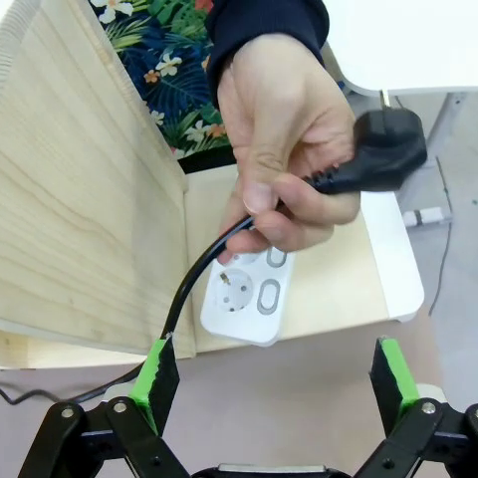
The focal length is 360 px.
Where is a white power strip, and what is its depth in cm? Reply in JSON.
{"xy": [242, 309], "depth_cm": 30.4}
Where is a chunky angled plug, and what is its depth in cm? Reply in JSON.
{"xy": [403, 146], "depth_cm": 18.0}
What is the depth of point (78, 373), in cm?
39.1
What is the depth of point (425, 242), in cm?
130.2
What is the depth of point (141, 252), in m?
0.246
